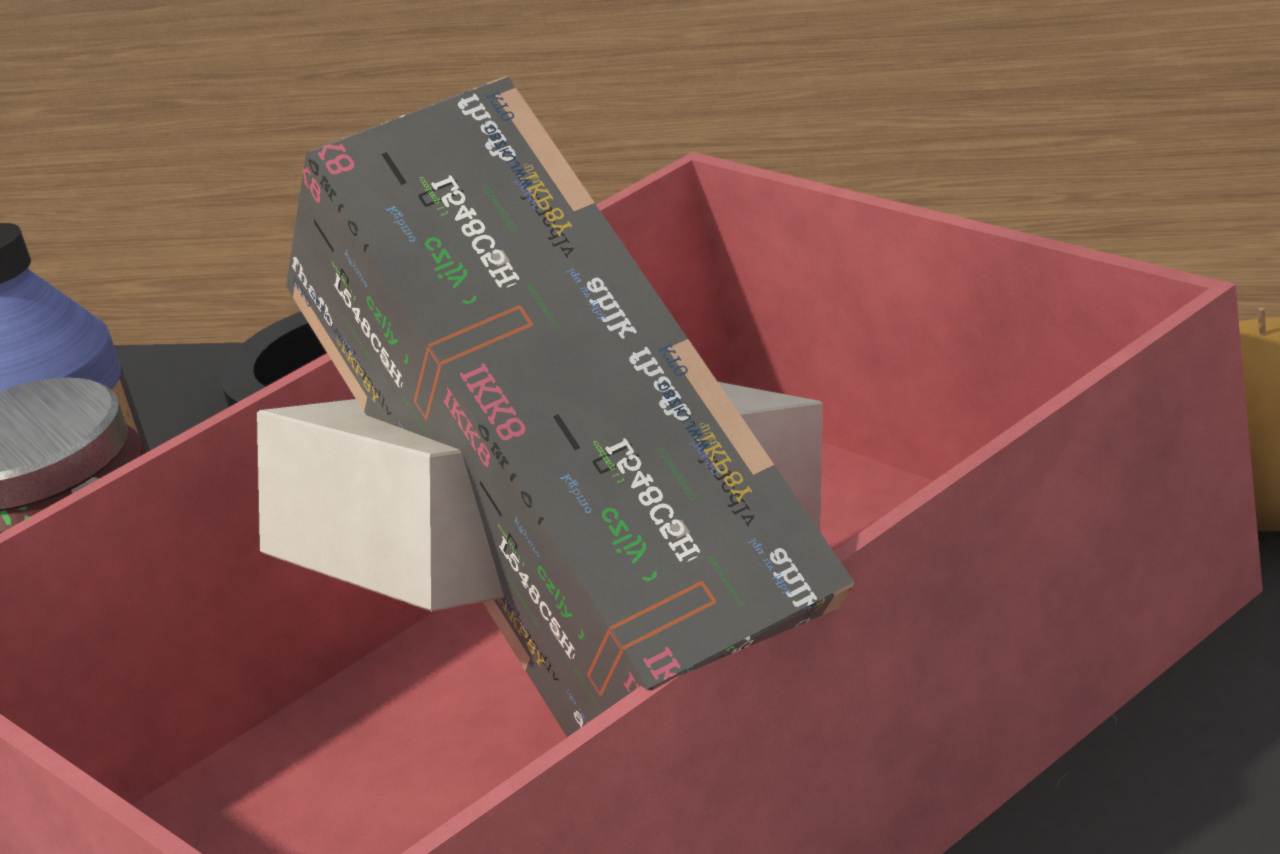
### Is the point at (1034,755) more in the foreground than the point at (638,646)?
nope

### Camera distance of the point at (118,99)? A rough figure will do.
348 cm from the camera.

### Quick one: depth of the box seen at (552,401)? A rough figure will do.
About 69 cm.

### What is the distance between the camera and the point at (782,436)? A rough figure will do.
78 cm, roughly.

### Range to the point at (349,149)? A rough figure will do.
Roughly 72 cm.

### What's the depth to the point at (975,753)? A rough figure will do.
I'd say 76 cm.

